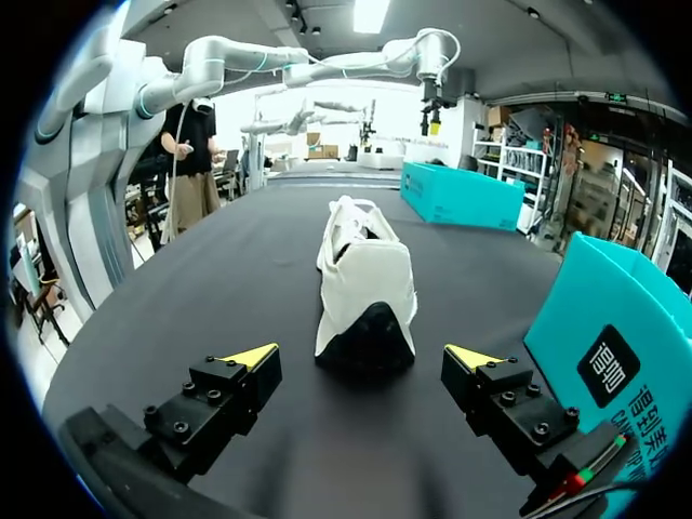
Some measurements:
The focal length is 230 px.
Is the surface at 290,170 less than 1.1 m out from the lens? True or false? false
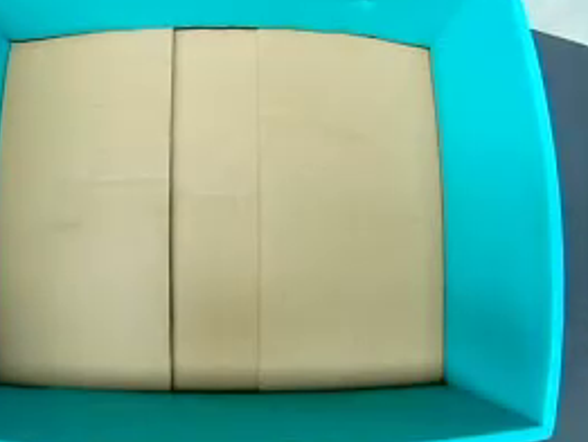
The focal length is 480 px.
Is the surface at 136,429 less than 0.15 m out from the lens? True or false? false
